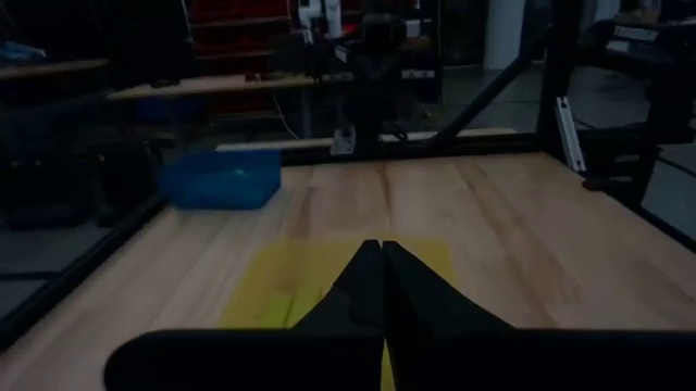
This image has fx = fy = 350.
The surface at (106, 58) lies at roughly 335 cm from the camera.
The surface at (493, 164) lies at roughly 67 cm from the camera.
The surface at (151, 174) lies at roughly 226 cm from the camera.
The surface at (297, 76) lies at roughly 275 cm from the camera.
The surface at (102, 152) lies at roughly 217 cm from the camera.
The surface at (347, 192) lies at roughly 61 cm from the camera.
